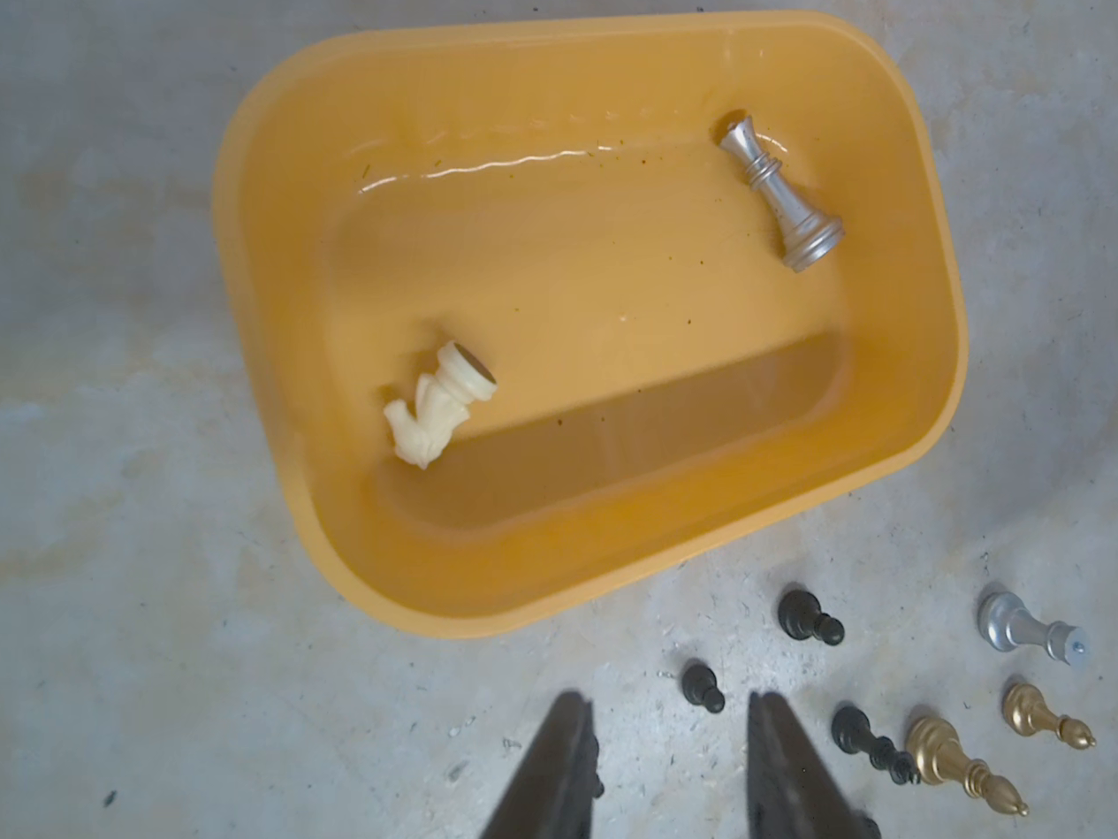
<question>What is the distance between the camera and the yellow-orange storage box? Give it in centimeters.</question>
<answer>15.3 cm</answer>
<question>Give the true size of the yellow-orange storage box along its longest axis. Give it in centimeters.</question>
<answer>24.2 cm</answer>
<question>How far is the cream knight from me, looking through this camera? Give it in centimeters.</question>
<answer>21.0 cm</answer>
